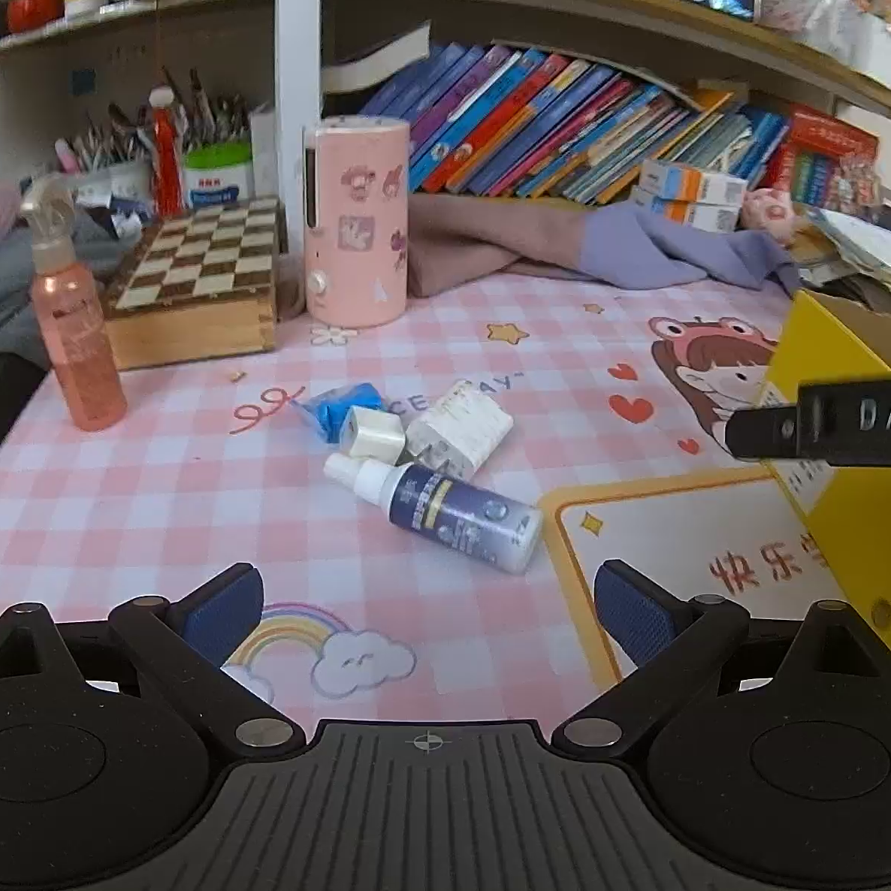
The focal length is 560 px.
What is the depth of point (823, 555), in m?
0.28
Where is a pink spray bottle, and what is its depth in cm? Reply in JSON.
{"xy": [77, 342], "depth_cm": 29.7}
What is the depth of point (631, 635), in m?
0.11
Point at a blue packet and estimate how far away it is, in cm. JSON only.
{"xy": [334, 402], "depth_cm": 33.3}
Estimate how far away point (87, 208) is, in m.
0.52
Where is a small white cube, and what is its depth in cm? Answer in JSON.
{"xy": [375, 430], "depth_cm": 30.8}
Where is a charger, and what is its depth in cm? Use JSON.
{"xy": [460, 430], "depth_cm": 31.1}
